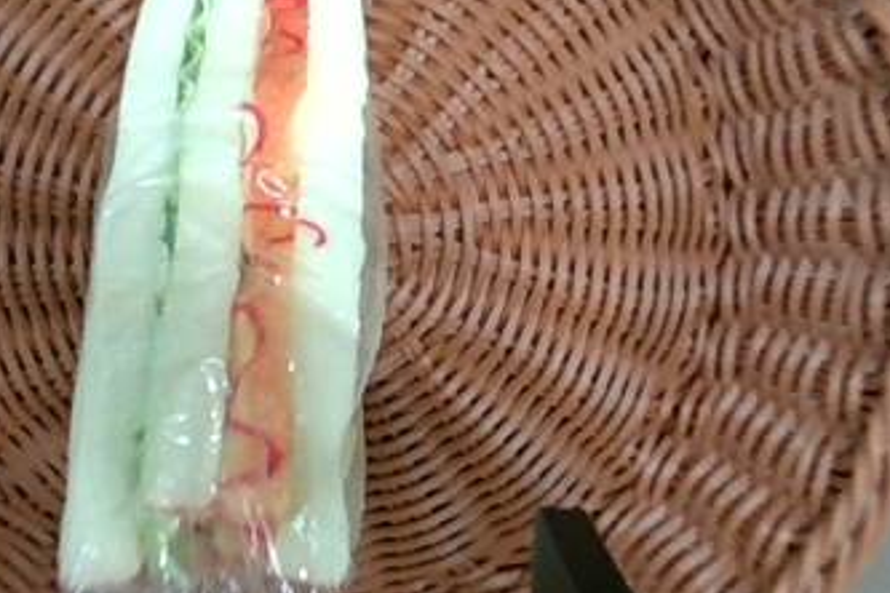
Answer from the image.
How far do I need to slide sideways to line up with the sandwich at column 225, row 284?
left 0.3 cm
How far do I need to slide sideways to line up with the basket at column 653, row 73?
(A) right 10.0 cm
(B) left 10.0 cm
A
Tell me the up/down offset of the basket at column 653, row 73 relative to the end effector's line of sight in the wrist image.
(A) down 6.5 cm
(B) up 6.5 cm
B
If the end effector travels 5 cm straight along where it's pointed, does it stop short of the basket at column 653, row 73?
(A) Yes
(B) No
A
